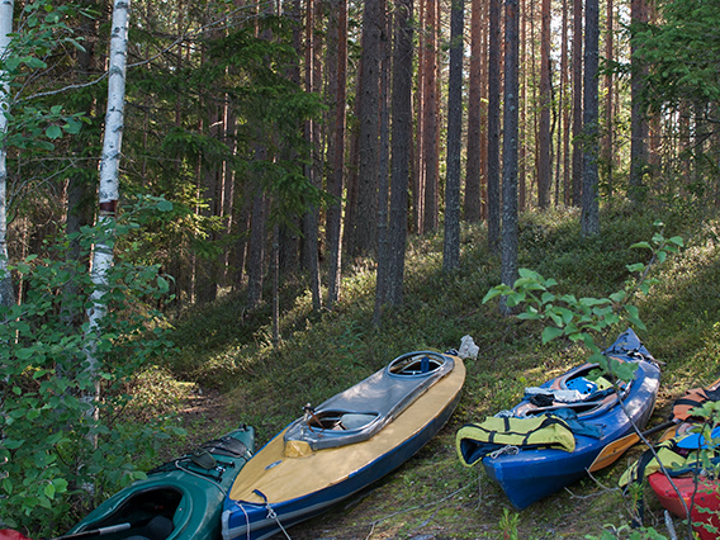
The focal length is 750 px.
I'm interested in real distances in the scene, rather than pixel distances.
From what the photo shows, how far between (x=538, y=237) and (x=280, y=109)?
319 inches

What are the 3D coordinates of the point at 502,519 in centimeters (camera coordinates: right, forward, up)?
(111, 601, -193)

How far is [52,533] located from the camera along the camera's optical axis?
231 inches

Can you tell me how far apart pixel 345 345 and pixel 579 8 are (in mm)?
15263

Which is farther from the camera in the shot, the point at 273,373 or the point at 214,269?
the point at 214,269

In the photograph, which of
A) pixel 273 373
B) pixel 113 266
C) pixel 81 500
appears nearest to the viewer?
pixel 113 266

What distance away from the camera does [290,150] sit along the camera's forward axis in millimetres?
14532

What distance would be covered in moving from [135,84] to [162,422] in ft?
17.0

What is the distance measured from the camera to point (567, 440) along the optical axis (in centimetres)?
616

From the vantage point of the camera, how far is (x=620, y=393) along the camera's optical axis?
6.68m

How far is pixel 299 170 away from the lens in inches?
455

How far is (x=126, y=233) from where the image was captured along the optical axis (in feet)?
17.9

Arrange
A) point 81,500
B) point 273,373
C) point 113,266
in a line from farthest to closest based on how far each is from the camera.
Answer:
point 273,373 > point 81,500 > point 113,266

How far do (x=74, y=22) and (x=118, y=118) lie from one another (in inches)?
154

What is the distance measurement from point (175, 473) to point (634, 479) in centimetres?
362

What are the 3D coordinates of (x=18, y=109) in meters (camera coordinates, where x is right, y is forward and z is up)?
(-2.26, 4.84, 1.06)

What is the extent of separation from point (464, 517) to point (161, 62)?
22.3 ft

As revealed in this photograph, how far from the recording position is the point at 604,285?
12340 millimetres

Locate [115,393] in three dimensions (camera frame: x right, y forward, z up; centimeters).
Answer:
(-189, 584, -94)

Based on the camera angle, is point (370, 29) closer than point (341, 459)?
No

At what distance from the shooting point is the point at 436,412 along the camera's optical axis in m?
8.16

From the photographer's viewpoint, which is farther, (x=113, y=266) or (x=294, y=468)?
(x=294, y=468)

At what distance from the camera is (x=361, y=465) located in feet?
22.8
